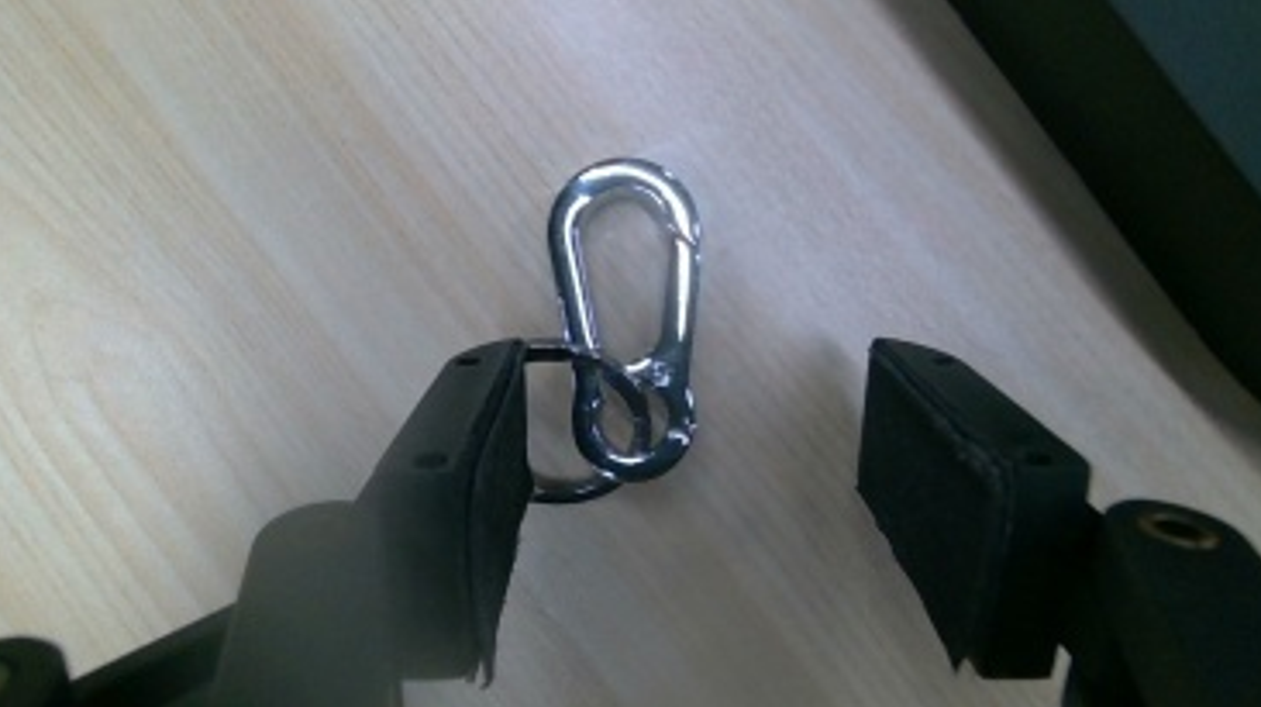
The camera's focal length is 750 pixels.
the silver carabiner at pixel (621,181) len (inches):
2
the silver carabiner at pixel (621,181) camera depth (inches):
5
